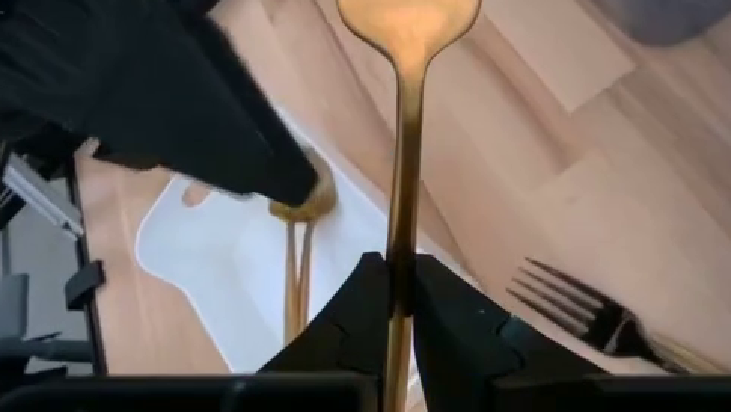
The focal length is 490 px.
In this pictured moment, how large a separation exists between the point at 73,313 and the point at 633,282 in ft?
1.63

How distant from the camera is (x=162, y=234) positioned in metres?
0.33

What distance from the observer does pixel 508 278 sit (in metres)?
0.27

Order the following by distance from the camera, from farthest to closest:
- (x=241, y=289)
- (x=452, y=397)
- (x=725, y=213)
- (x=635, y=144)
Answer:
(x=241, y=289), (x=635, y=144), (x=725, y=213), (x=452, y=397)

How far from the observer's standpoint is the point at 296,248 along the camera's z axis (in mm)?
343

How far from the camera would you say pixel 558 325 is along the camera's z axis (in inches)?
9.91

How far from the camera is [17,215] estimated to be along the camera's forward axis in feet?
1.98

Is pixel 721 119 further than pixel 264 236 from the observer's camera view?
No

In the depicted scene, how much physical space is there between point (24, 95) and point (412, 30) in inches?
2.96

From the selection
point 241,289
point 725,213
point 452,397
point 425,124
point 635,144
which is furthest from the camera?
point 241,289

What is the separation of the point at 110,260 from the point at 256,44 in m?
0.25

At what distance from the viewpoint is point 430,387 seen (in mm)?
90

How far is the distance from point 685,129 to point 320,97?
23.6cm

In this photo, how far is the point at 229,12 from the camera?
450 millimetres

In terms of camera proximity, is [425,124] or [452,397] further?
[425,124]

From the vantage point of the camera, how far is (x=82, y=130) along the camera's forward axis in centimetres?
9.3

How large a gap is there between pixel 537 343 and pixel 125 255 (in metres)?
0.46

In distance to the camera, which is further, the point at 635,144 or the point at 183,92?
the point at 635,144

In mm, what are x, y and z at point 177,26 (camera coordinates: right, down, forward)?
(-37, -35, 93)

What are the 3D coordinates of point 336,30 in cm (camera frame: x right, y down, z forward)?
(-2.2, -13.6, 37.5)

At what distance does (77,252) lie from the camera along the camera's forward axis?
498mm

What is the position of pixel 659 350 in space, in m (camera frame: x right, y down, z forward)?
(0.135, 0.066, 0.226)

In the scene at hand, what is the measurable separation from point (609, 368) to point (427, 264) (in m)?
0.18
